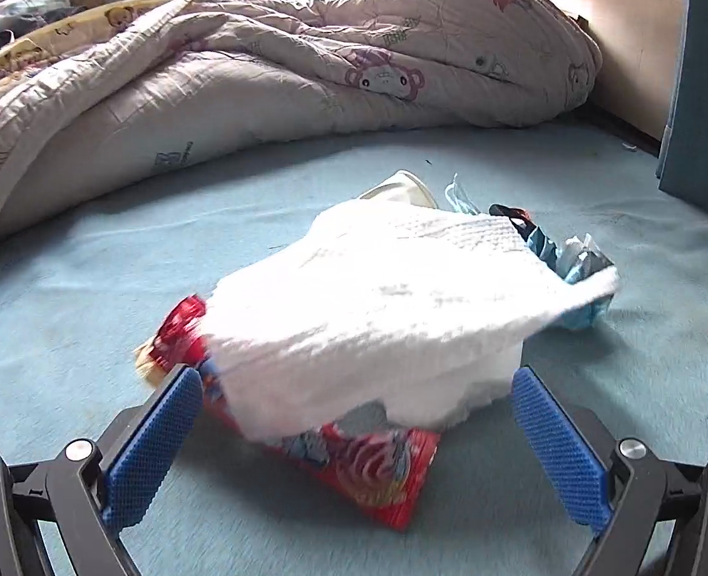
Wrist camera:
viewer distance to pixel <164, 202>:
34.7 cm
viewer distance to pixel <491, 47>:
43.7 cm
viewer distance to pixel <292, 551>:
11.7 cm
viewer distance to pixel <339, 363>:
12.5 cm
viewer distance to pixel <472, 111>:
49.6 cm
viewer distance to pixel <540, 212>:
31.9 cm
